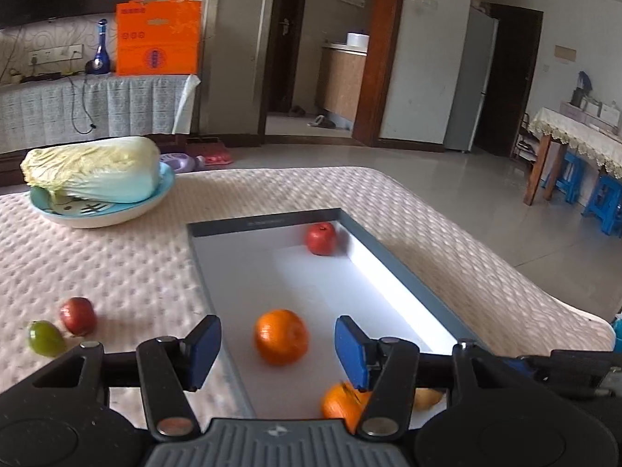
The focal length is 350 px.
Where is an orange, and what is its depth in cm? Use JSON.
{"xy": [282, 336], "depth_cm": 22.5}
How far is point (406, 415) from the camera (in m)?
0.062
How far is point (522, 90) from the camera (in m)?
3.080
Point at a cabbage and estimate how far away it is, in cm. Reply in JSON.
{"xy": [93, 166], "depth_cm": 36.8}
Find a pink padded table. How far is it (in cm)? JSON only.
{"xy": [48, 268], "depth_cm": 29.8}
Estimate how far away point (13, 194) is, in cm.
41.6
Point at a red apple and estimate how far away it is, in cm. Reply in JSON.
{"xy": [322, 237], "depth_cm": 35.5}
